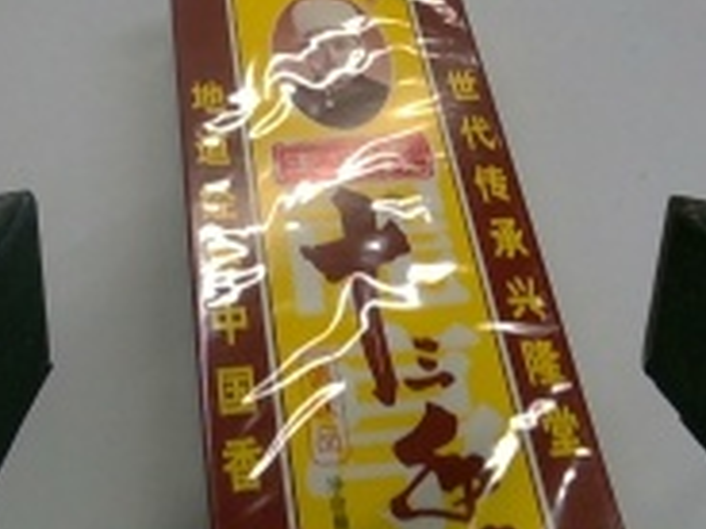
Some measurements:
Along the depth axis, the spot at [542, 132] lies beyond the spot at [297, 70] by 34 mm.
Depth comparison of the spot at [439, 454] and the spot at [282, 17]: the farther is the spot at [282, 17].
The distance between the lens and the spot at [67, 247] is 156 mm.
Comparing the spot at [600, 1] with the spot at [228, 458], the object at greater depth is the spot at [600, 1].
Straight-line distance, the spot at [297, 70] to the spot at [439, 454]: 72 mm.
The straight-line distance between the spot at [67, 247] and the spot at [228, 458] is 60 mm.
